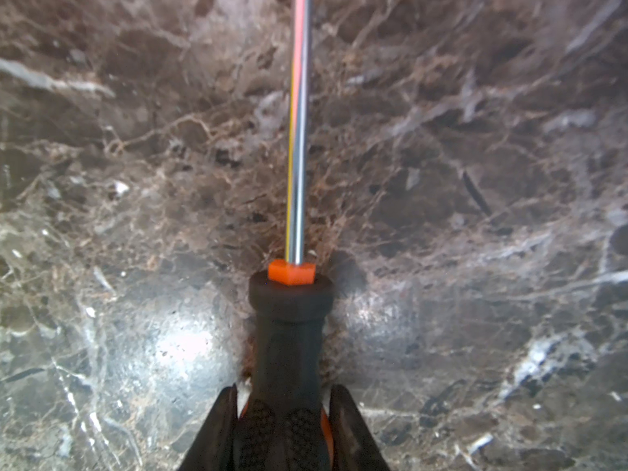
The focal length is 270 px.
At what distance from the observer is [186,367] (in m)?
0.096

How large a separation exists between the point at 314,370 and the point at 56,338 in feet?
0.312

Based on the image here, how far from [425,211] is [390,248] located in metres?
0.015

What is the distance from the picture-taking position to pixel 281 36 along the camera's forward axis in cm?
7.8

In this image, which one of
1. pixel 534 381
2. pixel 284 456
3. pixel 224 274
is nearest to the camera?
pixel 284 456

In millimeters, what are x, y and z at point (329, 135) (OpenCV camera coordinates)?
(4, -28, 85)

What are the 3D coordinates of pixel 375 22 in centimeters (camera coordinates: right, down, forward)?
(1.6, -5.6, 8.0)

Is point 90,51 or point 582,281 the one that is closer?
point 90,51

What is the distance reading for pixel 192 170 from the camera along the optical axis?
8.2cm

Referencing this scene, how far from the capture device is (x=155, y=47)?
7.4cm

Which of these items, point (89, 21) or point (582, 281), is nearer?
point (89, 21)

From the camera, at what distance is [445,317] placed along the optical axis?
0.103 m

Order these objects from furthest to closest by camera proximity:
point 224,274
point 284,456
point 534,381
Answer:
point 534,381, point 224,274, point 284,456

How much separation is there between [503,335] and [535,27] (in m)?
0.091

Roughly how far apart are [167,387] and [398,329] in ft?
0.292

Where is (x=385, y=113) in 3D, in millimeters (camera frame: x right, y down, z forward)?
(21, -34, 86)

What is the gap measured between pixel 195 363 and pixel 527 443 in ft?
0.443

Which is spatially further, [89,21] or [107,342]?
[107,342]

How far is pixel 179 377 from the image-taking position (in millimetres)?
97

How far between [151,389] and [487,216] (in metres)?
0.132

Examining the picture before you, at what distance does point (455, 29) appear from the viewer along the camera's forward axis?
8.3 cm

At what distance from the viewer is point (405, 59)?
84mm

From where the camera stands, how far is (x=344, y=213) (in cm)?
9.1
